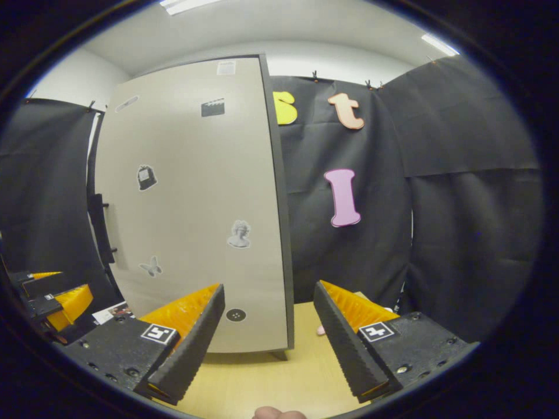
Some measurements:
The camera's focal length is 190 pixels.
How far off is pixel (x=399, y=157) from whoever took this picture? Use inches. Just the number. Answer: 27.6
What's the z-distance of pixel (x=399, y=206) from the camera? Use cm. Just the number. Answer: 71.0
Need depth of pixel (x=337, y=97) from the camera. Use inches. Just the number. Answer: 27.8
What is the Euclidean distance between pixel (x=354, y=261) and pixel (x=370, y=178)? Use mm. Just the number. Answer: 406
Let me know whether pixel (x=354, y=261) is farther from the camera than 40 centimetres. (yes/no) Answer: Yes
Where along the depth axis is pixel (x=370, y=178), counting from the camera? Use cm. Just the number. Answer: 71.7
